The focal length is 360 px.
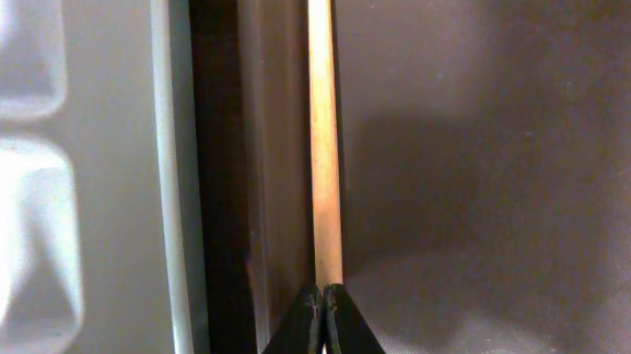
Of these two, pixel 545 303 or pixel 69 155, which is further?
pixel 545 303

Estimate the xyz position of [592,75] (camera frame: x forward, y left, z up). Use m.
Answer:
(0.081, -0.064, 0.023)

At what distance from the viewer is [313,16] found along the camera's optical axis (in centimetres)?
9.8

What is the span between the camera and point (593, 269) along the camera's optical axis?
0.083 m

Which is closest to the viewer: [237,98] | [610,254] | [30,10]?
[30,10]

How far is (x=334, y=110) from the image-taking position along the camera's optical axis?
0.098 m

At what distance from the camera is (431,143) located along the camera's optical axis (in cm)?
9.3

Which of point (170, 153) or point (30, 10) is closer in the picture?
point (30, 10)

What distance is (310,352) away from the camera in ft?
0.207

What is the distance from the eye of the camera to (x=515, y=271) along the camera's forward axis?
89mm

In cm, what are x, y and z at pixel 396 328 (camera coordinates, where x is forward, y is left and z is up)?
(9.9, -2.3, -4.2)

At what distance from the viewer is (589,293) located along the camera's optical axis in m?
0.084

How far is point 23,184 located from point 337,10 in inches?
3.26

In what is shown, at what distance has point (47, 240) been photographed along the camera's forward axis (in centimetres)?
6.2

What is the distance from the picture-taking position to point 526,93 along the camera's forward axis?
0.085 meters

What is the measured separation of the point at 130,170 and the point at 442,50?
79mm

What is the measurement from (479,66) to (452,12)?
1.5 cm

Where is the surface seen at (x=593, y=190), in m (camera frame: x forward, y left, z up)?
(0.082, -0.066, -0.003)

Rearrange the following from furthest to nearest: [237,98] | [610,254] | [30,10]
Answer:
[237,98], [610,254], [30,10]

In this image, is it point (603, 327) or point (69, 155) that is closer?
point (69, 155)

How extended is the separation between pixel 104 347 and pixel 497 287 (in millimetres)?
90

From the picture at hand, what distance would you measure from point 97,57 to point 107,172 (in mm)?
22

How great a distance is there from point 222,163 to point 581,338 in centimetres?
10.7
